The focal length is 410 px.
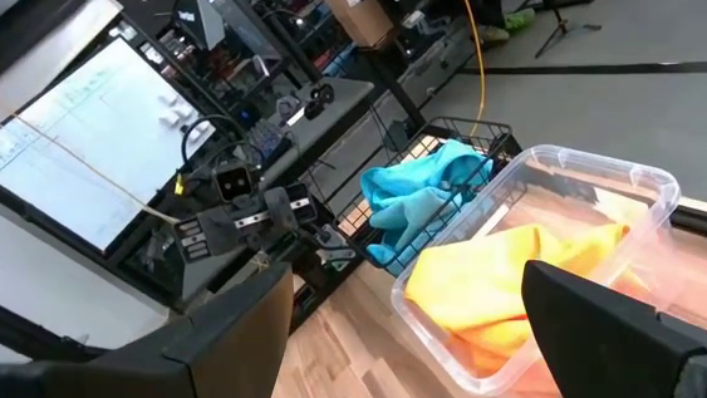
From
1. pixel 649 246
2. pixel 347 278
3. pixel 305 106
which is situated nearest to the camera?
pixel 649 246

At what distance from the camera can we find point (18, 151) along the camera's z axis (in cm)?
265.9

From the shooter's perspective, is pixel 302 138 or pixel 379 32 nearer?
pixel 302 138

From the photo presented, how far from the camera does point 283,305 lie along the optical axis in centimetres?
9.8

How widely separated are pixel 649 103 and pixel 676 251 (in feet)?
5.787

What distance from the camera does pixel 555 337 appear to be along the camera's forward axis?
0.286 ft

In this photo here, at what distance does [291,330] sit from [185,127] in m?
2.626

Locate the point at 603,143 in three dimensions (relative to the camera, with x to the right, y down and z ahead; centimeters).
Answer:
(115.5, -25.5, 182.2)

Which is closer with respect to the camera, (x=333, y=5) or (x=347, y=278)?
(x=347, y=278)

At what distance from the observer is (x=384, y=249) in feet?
2.024

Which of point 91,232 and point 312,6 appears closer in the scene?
point 91,232

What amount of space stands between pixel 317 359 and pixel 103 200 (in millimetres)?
2754

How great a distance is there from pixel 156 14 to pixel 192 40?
1.033 feet

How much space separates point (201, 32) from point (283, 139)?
231.5 centimetres

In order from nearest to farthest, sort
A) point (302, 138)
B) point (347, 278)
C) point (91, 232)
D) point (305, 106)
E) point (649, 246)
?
point (649, 246)
point (347, 278)
point (302, 138)
point (305, 106)
point (91, 232)

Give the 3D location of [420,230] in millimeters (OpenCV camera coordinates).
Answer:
(93, 44, 565)

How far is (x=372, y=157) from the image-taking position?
3.443m

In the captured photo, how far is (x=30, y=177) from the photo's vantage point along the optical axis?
8.867ft

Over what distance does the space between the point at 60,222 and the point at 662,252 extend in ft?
10.892

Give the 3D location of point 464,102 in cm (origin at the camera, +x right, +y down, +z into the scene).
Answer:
(83.8, -72.9, 306.0)

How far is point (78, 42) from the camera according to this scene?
2955 mm

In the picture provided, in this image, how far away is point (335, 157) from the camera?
11.553 feet

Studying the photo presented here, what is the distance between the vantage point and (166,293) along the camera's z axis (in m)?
3.213
